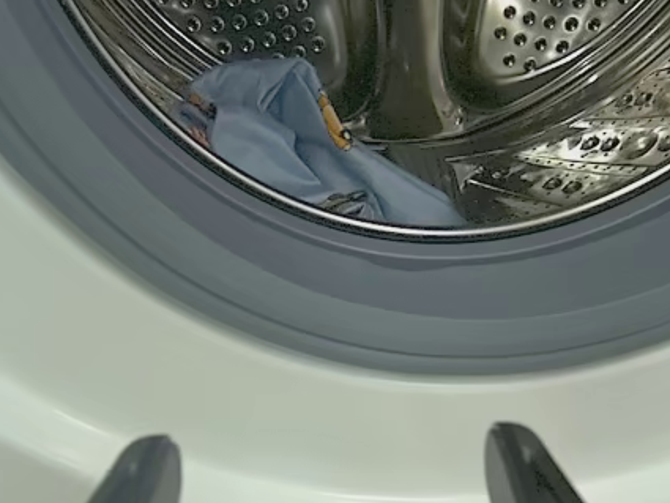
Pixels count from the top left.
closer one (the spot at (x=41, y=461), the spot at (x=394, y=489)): the spot at (x=41, y=461)
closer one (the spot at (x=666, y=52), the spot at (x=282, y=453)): the spot at (x=282, y=453)
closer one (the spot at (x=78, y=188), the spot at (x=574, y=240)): the spot at (x=78, y=188)
